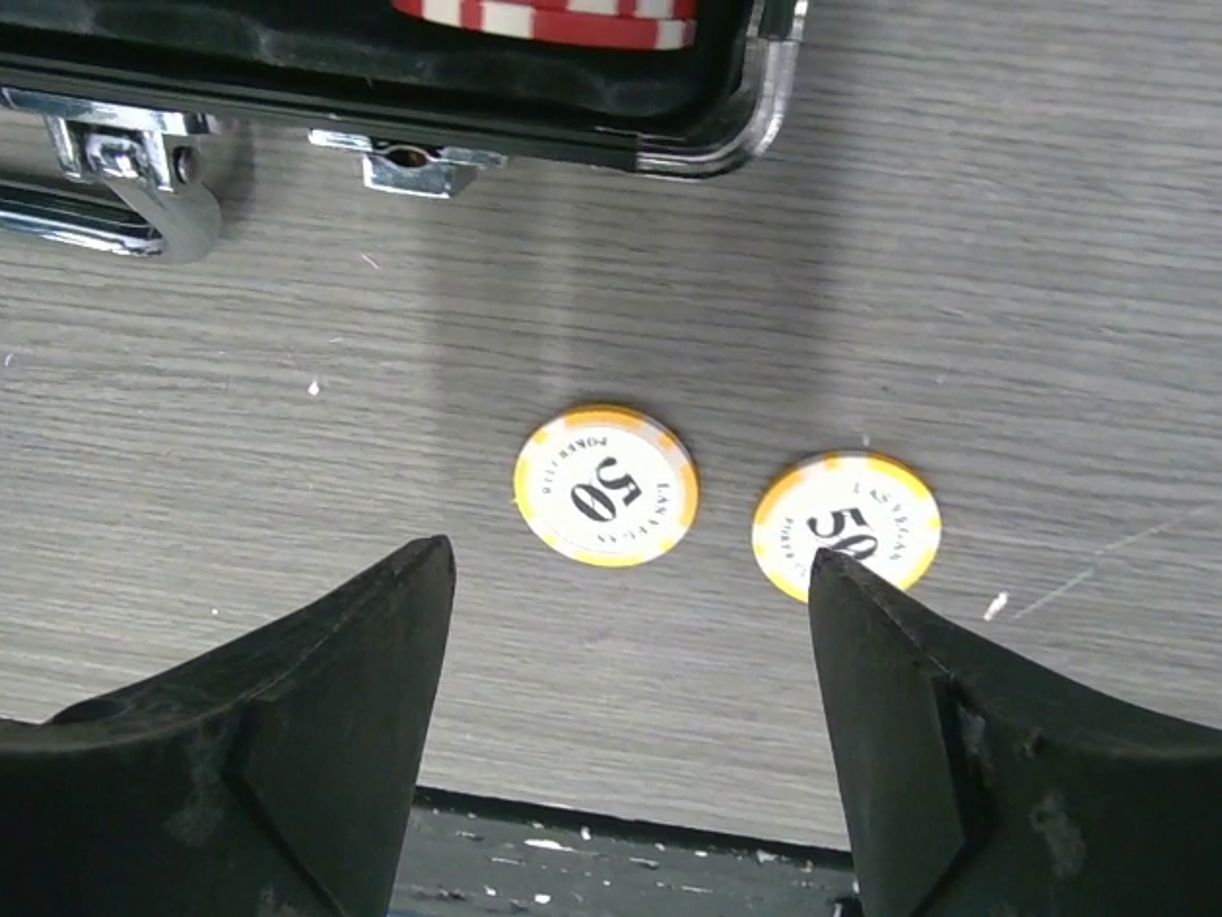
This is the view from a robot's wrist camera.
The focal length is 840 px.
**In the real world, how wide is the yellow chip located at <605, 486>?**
Approx. 3.9 cm.

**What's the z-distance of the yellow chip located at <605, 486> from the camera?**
Approx. 18.3 cm.

